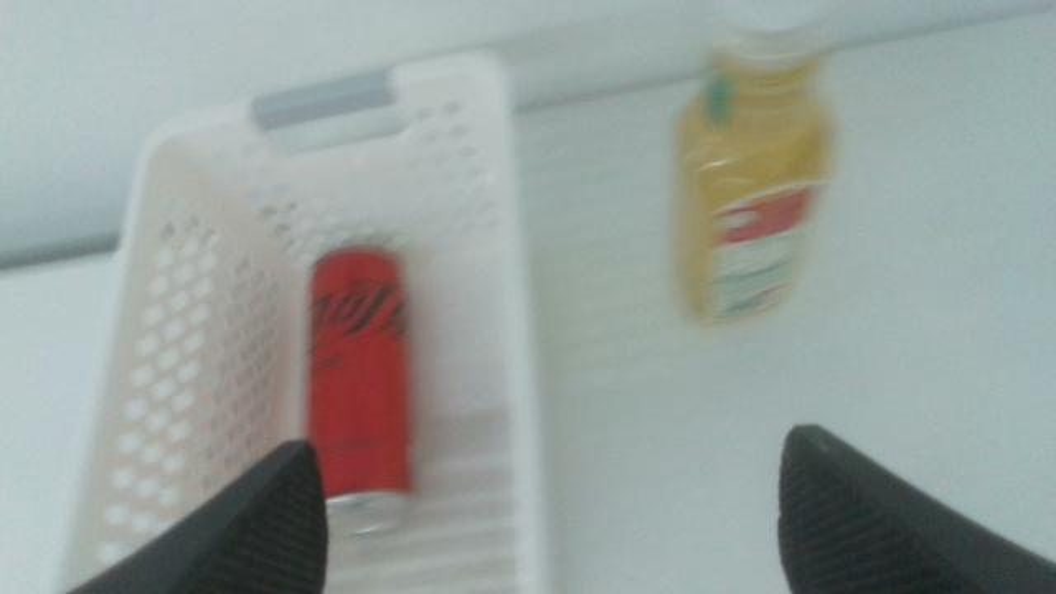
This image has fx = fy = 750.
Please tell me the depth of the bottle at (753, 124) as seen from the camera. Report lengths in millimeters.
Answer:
289 mm.
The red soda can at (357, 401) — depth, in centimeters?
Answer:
36.6 cm.
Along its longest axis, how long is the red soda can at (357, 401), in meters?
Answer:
0.153 m.
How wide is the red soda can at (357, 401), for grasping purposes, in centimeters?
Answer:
4.8 cm.
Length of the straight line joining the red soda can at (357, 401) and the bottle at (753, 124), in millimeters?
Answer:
221 mm.
